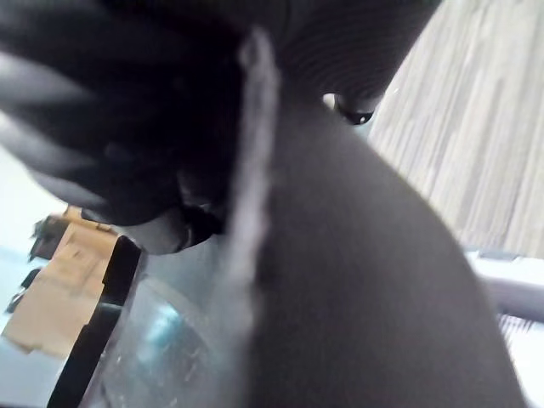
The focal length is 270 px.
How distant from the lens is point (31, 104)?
0.05 metres

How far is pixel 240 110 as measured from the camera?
0.06 meters

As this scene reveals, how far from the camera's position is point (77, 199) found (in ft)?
0.21

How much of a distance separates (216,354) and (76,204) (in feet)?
0.19

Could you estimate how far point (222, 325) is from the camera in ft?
0.27

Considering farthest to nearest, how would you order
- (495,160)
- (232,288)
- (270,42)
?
(495,160) > (232,288) > (270,42)

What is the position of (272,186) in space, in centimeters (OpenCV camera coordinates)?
(0.4, -0.9, 7.3)

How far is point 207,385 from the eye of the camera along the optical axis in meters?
0.08

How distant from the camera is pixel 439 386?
2.20 inches

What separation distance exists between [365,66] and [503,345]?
0.270 feet

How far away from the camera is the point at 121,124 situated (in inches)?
2.03

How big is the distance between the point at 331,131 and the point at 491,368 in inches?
2.85

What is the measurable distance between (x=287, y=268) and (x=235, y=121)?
3.9cm

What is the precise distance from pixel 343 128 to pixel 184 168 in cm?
5.0

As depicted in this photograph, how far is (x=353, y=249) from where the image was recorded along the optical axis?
7.1 centimetres

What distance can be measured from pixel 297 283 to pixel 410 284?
0.090ft

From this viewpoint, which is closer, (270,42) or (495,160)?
(270,42)

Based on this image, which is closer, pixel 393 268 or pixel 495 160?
pixel 393 268

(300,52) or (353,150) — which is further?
(353,150)

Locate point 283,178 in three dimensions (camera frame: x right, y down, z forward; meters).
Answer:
(0.007, -0.011, 0.074)

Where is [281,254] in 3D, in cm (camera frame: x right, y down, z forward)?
(0.6, 1.0, 7.1)

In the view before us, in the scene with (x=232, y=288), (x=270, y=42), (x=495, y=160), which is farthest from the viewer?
(x=495, y=160)

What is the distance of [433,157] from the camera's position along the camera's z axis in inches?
37.21
